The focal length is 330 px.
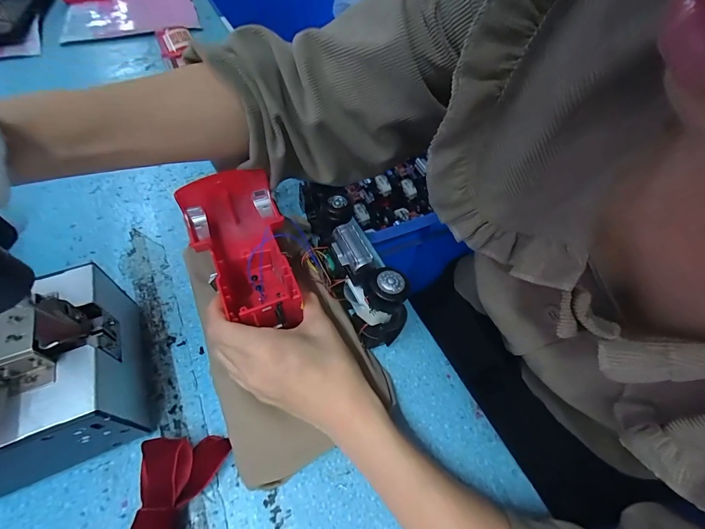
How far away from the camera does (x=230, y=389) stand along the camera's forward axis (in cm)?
26.3

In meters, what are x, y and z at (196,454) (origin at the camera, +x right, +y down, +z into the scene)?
(-0.117, 0.143, 0.249)

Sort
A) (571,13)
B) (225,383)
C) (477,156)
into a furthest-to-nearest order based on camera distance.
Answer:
(225,383) → (477,156) → (571,13)

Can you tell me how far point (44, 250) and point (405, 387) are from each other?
1.357ft

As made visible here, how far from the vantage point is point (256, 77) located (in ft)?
0.767

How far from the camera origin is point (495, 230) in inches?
9.25

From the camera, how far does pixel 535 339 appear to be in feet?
0.872

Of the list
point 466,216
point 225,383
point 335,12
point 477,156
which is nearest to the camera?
point 477,156

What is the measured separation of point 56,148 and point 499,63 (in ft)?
0.750

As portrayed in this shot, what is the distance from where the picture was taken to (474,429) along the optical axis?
280mm

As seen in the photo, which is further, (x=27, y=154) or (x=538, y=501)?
(x=538, y=501)

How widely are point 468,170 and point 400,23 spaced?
0.322 ft

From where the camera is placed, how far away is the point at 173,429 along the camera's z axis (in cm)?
27.3

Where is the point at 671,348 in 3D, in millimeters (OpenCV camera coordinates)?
(154, 41, 160)

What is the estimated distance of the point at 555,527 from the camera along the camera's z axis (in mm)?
210

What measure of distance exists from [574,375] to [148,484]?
1.034 ft

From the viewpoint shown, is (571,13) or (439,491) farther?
(439,491)

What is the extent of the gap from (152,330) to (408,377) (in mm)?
249

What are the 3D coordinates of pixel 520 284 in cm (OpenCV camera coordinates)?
(13.4, 1.6, 26.5)

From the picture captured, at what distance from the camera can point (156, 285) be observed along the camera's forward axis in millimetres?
350

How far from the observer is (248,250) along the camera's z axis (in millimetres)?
293

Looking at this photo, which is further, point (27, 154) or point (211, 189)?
point (211, 189)

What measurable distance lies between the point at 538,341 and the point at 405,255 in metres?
0.246
